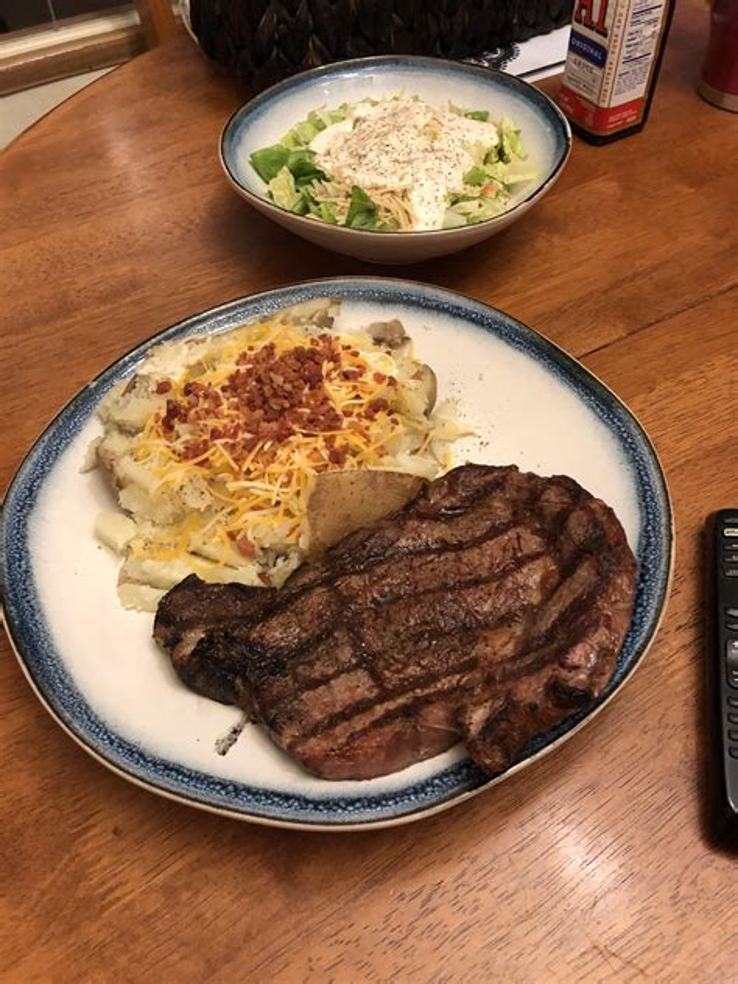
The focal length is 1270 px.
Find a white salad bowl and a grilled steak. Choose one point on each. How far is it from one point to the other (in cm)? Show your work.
White salad bowl: at (391, 83), depth ~ 76.6 cm
Grilled steak: at (421, 628), depth ~ 48.9 cm
Difference across the image ~ 30.0 cm
Depth difference = 76.6 - 48.9 = 27.7 cm
Distance = sqrt(difference across the image**2 + depth difference**2) = sqrt(30.0**2 + 27.7**2) = 40.8 cm
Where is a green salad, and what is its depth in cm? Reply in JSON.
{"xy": [394, 167], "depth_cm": 68.8}
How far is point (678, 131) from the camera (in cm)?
76.7
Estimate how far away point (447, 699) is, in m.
0.47
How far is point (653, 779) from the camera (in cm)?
48.7
